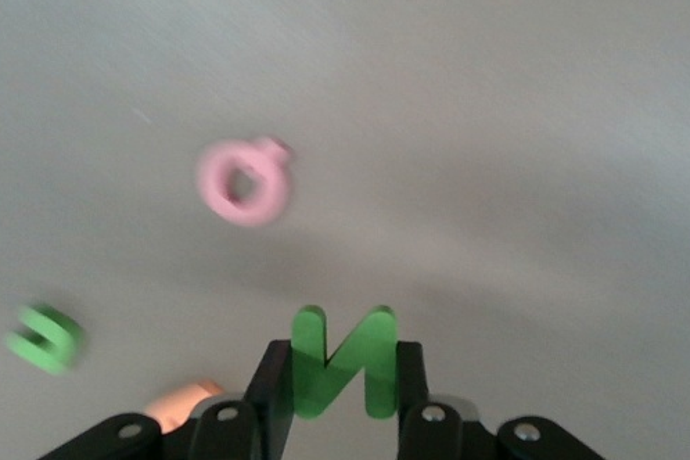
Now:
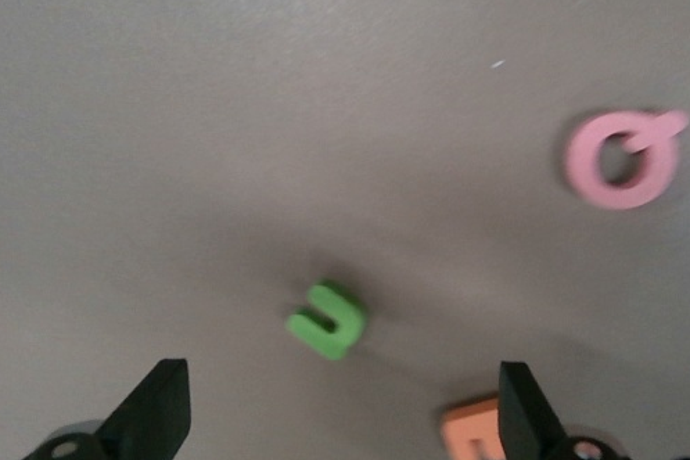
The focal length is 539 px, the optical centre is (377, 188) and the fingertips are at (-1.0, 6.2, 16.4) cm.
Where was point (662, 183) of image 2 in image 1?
[277, 203]
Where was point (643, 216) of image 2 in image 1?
[266, 230]
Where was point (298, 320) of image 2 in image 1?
[15, 339]
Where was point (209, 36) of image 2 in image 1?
out of view
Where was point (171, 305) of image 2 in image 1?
out of view
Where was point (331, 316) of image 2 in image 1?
[41, 333]
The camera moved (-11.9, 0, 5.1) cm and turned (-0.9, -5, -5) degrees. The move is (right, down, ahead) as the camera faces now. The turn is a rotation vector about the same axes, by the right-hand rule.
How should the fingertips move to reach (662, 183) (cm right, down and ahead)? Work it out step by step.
Match in image 1: (277, 203)
Lens distortion: small
Corrected for the turn = (277, 203) rotated by (0.9, 5, 5) degrees = (324, 188)
Shift in x = 324 - 662 = -338 px
Pixels from centre = 324 - 377 = -53 px
Depth = (focal length × move right - pixels from centre × move ahead) / shift = (539 × (-11.9) - (-53) × 5.1) / (-338) = (-6414.1 - (-270.3)) / (-338) = -6143.8 / (-338) = 18.2 cm
Right of the camera = (x - centre x) × depth / focal length = (662 - 377) × 18.2 / 539 = 9.6 cm
Down from the camera = (y - centre y) × depth / focal length = (183 - 188) × 18.2 / 539 = -0.2 cm
From the fingertips = (right, down, depth) - fingertips = (9.6, -0.2, 18.2) - (-1.0, 6.2, 16.4) = (10.6, -6.4, 1.8) cm
Between the fingers? no
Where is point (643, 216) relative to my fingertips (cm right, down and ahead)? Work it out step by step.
Match in image 1: (266, 230)
Lens distortion: small
Corrected for the turn = (266, 230) rotated by (0.9, 5, 5) degrees = (312, 213)
Shift in x = 312 - 643 = -331 px
Pixels from centre = 312 - 377 = -65 px
Depth = (focal length × move right - pixels from centre × move ahead) / shift = (539 × (-11.9) - (-65) × 5.1) / (-331) = (-6414.1 - (-331.5)) / (-331) = -6082.6 / (-331) = 18.4 cm
Right of the camera = (x - centre x) × depth / focal length = (643 - 377) × 18.4 / 539 = 9.1 cm
Down from the camera = (y - centre y) × depth / focal length = (216 - 188) × 18.4 / 539 = 1.0 cm
From the fingertips = (right, down, depth) - fingertips = (9.1, 1.0, 18.4) - (-1.0, 6.2, 16.4) = (10.1, -5.2, 2.0) cm
Between the fingers? no
